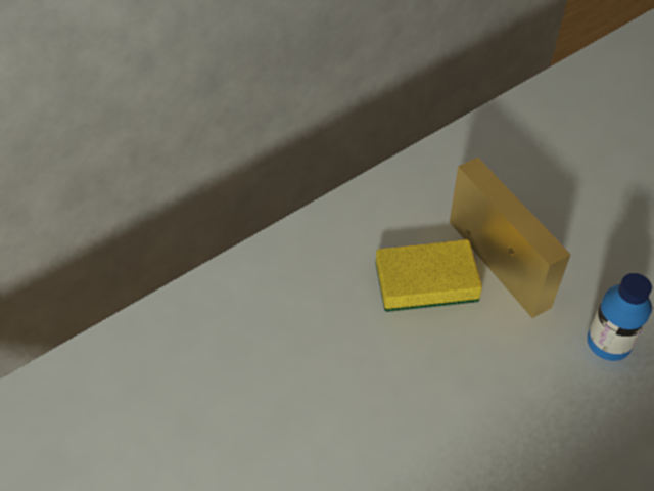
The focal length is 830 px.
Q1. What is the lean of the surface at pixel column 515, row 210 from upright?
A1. 90°.

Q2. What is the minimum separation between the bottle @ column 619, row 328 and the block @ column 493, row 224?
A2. 47 millimetres.

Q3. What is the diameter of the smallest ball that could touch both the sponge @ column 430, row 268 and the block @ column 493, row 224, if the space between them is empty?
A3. 11 millimetres.

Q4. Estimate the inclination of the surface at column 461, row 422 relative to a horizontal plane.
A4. 0°.

